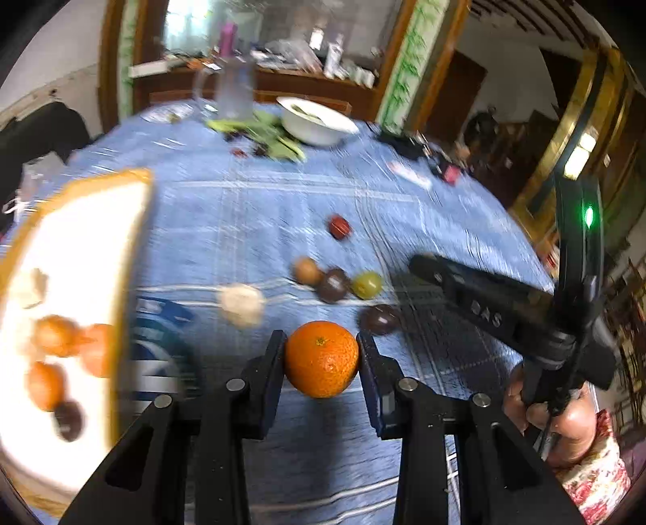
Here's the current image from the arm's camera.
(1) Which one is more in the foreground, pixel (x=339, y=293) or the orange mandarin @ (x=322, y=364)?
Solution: the orange mandarin @ (x=322, y=364)
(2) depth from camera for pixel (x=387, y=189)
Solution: about 34.4cm
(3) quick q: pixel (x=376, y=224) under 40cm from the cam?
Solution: yes
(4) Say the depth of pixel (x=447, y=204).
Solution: about 37.9cm
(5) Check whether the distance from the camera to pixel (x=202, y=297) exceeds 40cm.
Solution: no
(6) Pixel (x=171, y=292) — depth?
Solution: about 16.5cm
